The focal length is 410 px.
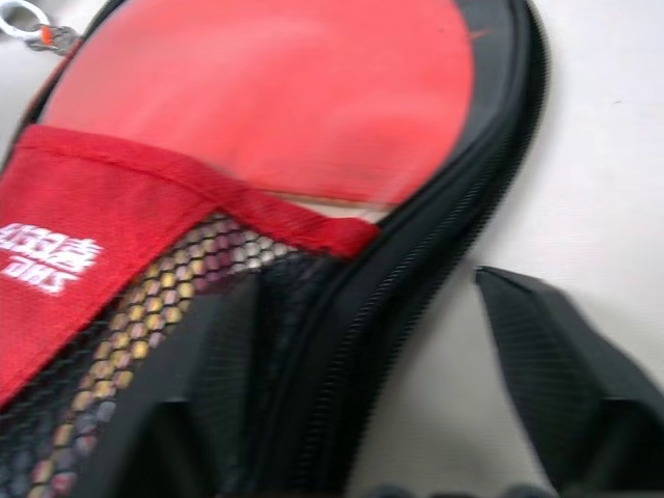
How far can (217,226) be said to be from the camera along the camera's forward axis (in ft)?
0.348

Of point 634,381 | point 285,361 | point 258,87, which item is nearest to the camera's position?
point 634,381

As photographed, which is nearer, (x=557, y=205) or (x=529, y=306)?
(x=529, y=306)

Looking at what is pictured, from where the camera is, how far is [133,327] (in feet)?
0.318

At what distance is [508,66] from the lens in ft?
0.385

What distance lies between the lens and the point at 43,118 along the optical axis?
0.146 metres

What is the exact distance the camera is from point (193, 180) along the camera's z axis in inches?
4.28

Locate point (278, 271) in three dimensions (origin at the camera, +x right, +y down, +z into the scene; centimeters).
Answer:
(-1.2, 0.5, 9.9)

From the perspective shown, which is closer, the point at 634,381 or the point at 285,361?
the point at 634,381

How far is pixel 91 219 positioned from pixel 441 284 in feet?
0.310

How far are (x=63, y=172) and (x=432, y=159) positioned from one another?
10.7 cm

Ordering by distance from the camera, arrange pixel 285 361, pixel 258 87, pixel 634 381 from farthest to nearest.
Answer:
1. pixel 258 87
2. pixel 285 361
3. pixel 634 381

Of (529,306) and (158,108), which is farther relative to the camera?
(158,108)

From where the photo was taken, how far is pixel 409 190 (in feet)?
0.350

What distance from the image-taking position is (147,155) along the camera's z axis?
11.5 cm

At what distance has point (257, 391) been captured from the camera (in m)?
0.088

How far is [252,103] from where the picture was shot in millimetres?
128

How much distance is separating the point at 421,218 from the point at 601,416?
0.053 metres

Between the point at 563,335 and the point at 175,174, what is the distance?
0.097 m

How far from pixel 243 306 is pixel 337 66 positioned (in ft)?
0.287

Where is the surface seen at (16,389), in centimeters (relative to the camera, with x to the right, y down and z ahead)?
(-7.1, 3.2, 9.2)

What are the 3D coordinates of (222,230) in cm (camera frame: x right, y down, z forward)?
(-2.7, -0.5, 10.6)

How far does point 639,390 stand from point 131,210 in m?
0.114
